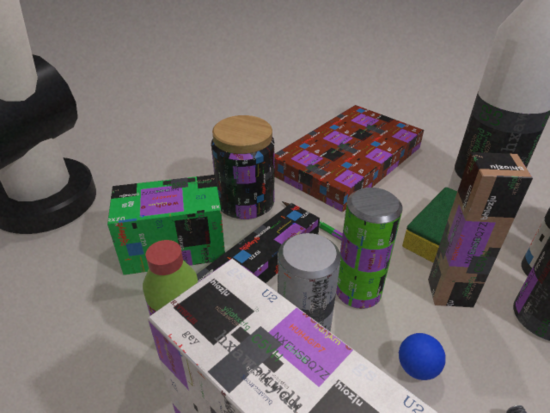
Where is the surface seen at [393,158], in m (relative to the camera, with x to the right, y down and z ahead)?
(0.181, -0.073, 0.678)

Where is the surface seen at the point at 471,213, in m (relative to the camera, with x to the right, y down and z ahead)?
(0.182, 0.007, 0.409)

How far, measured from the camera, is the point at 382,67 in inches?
40.28

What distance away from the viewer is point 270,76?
38.68 inches

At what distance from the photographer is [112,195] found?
0.513 meters

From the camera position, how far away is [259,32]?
1211 millimetres

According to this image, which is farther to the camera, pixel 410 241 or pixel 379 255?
pixel 410 241

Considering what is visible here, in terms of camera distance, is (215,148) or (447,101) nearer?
(215,148)

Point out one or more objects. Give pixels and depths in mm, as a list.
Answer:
- jar (244, 166): 544 mm
- ball (422, 356): 402 mm
- box (477, 226): 418 mm

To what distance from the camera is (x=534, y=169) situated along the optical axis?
0.704m

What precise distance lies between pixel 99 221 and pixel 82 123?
296mm

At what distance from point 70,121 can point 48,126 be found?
3.4 centimetres

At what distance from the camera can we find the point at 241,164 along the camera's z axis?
54.3cm

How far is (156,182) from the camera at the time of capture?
0.532 m

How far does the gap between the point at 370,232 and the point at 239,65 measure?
72.7 centimetres

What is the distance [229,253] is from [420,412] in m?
0.332

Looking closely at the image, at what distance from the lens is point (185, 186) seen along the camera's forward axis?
527mm

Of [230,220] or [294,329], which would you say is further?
[230,220]
